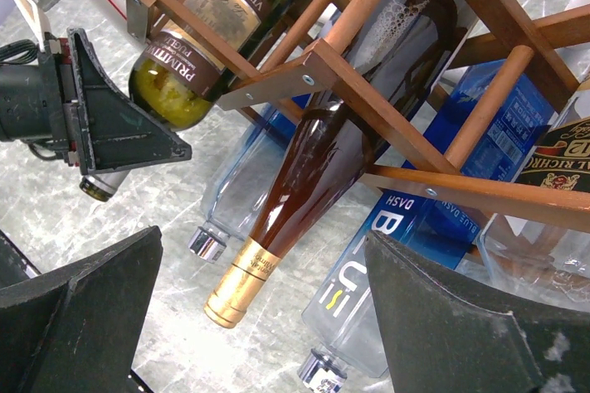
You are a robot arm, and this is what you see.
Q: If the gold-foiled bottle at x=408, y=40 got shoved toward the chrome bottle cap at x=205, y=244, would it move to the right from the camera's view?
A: No
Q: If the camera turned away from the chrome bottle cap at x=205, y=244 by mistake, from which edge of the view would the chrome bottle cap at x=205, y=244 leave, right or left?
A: Left
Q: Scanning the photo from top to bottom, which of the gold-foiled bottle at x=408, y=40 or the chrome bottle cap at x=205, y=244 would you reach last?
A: The chrome bottle cap
